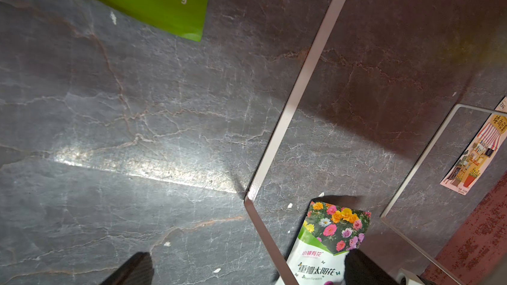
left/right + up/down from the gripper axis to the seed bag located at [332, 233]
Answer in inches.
Right 4.7 inches, down 5.5 inches
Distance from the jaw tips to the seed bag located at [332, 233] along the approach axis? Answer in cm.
13.7 centimetres
